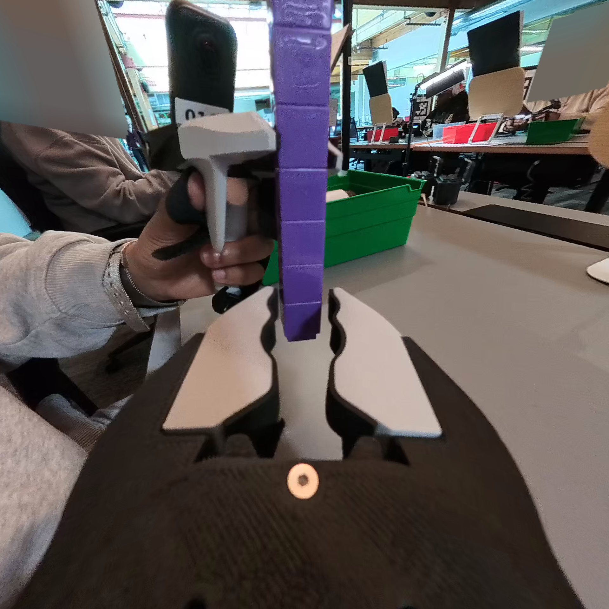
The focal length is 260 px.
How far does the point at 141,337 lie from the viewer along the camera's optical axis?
1336 mm

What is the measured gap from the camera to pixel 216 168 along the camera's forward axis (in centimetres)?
11.2

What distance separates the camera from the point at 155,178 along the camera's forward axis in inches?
33.28

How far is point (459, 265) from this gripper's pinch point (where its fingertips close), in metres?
0.323

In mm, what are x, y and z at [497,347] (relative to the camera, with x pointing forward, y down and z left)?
(239, 40, -181)

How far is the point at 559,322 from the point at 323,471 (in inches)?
12.91

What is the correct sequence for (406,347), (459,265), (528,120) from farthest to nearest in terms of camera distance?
(528,120)
(459,265)
(406,347)

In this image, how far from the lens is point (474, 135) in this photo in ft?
6.023

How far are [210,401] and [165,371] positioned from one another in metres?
0.020

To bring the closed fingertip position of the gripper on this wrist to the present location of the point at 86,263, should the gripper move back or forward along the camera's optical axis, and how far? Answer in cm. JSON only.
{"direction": "forward", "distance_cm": 7.4}

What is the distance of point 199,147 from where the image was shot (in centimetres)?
10.9

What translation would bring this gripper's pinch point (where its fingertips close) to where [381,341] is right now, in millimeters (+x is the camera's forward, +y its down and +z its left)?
(-53, 20, -28)

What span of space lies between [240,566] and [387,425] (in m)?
0.041

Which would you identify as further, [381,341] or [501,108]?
[501,108]

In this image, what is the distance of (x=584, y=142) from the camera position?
1314mm

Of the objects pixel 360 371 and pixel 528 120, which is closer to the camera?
pixel 360 371

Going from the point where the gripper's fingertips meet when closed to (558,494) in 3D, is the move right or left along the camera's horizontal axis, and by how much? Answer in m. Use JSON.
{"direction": "right", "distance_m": 0.145}

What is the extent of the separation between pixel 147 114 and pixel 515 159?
5.839 meters

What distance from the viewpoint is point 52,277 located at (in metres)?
0.220

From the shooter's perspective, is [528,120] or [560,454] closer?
[560,454]

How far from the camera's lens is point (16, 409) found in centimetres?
20.9

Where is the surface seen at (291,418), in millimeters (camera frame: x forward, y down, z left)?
(199, 89, 10)

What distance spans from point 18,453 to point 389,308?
346 mm

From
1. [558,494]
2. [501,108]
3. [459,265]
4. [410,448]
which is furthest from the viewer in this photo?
[501,108]

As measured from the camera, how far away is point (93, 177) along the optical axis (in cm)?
74.7

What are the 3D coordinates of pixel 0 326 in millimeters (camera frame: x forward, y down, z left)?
(230, 20, 273)

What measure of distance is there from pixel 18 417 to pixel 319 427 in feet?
0.788
